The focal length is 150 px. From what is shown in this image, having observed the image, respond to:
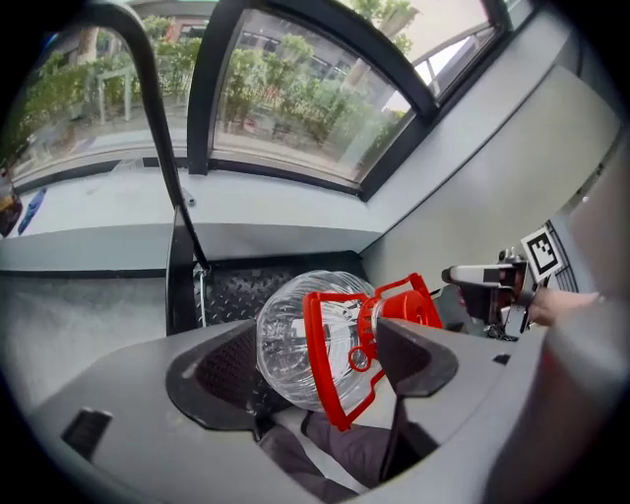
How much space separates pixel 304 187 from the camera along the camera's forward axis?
700 millimetres

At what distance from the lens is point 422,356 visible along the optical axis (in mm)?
47

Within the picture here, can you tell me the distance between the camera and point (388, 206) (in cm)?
79.2

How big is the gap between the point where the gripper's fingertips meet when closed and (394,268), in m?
0.804

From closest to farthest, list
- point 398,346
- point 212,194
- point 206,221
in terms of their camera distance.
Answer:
point 398,346 → point 206,221 → point 212,194

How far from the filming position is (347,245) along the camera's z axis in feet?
2.764

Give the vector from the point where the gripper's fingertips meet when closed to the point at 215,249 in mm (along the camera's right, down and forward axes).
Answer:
(-380, -58, 369)

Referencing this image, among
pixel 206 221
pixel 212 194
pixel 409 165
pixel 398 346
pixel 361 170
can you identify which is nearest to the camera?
pixel 398 346

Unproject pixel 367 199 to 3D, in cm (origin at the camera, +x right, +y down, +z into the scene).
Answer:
(32.1, -33.1, 90.3)

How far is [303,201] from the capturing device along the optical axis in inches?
25.20

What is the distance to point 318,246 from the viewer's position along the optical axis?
73.6 cm

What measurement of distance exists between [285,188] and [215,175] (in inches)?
11.76

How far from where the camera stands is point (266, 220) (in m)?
0.487

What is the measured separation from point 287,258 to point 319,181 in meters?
0.428

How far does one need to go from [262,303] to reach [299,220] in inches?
13.83

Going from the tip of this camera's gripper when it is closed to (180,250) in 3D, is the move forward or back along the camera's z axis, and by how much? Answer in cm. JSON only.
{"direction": "forward", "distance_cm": 10.5}

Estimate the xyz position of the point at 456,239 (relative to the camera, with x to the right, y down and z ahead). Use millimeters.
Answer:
(608, -49, 515)

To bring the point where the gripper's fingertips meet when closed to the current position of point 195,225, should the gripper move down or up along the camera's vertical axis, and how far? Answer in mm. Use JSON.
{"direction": "up", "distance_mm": 127}

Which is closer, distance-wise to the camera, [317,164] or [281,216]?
[281,216]

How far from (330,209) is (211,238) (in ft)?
1.712

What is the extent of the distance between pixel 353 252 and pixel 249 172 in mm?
735

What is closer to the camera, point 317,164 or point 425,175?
point 425,175

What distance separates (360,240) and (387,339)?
807mm

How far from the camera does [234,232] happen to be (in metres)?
0.457

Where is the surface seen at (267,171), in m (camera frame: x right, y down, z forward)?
(-0.221, -0.348, 0.593)

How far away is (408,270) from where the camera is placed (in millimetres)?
720

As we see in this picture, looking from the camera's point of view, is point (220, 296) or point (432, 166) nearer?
point (220, 296)
